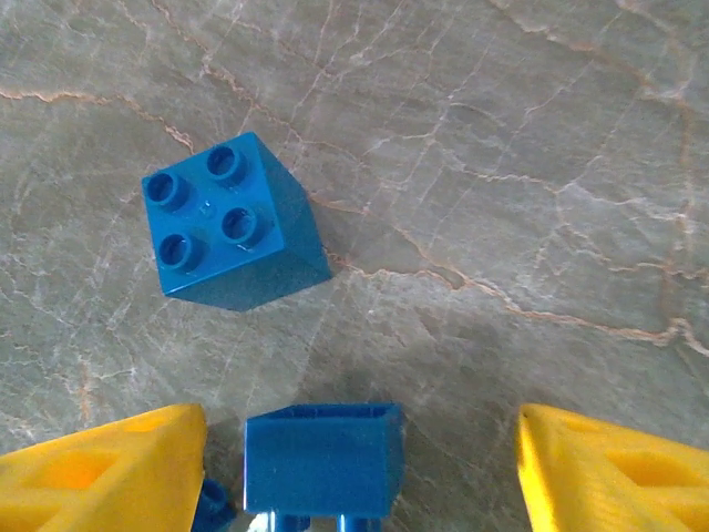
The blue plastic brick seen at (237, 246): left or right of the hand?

Left

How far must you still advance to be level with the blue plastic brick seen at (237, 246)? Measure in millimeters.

18 mm

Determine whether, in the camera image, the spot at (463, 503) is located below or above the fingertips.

Below

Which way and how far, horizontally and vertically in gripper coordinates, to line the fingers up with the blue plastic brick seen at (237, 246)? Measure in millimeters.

Left: 27 mm, up: 34 mm

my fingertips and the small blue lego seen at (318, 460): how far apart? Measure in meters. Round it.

0.01 m

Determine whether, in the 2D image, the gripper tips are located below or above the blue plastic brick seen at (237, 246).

Below

